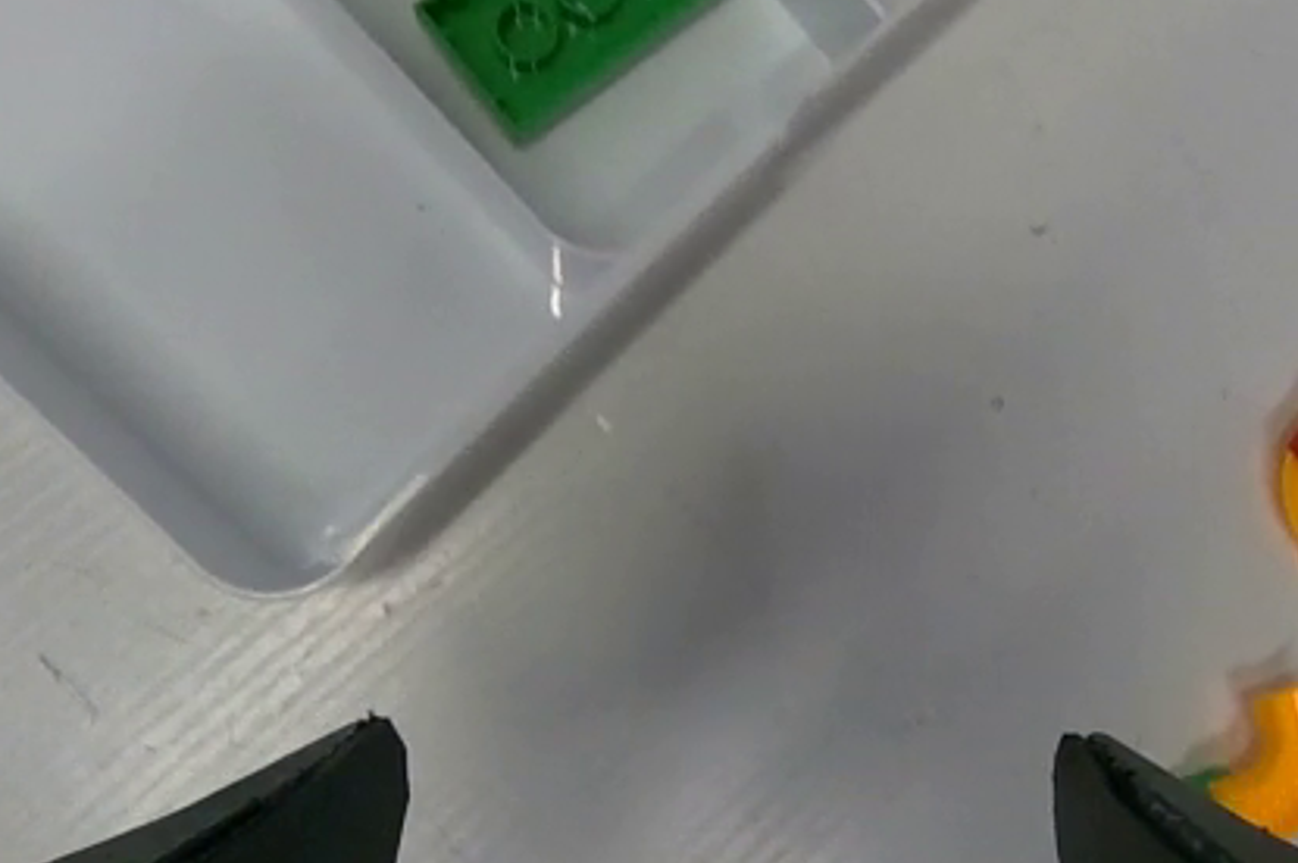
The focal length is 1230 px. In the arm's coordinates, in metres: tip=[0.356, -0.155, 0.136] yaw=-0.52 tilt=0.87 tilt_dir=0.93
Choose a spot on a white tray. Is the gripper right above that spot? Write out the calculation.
White tray: pixel (129, 101)
Going straight down, the gripper lands at: (671, 677)
Error right in the picture ≈ -0.113 m
Error up in the picture ≈ 0.119 m
Picture right, in the arm's axes = (cos(yaw), sin(yaw)) = (cos(-0.52), sin(-0.52)) = (0.868, -0.497)
Picture up, in the arm's axes = (-sin(yaw), cos(yaw)) = (0.497, 0.868)
Move = error right · picture right + error up · picture up = -0.113 · (0.868, -0.497) + 0.119 · (0.497, 0.868) = (-0.039, 0.159) m
Goal = tip + move = (0.356, -0.155) + (-0.039, 0.159) = (0.317, 0.004) m
Distance to move = √((-0.039)² + 0.159²) = 0.164 m
Lined up (within 0.02 m)? 0.164 ≥ 0.02, so no
